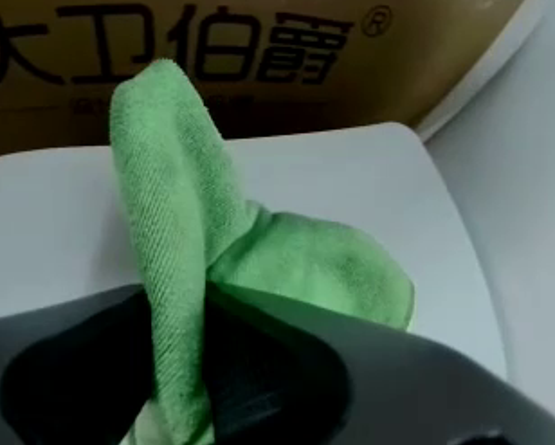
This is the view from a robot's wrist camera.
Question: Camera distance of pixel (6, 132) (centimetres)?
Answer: Its depth is about 17.7 cm.

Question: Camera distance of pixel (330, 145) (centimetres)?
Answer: Its depth is about 17.7 cm.

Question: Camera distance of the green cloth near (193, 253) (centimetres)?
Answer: Its depth is about 9.6 cm.

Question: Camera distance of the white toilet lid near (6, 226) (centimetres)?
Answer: Its depth is about 9.7 cm.

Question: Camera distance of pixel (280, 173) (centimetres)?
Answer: Its depth is about 16.3 cm.

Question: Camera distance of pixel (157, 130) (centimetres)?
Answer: Its depth is about 8.5 cm.

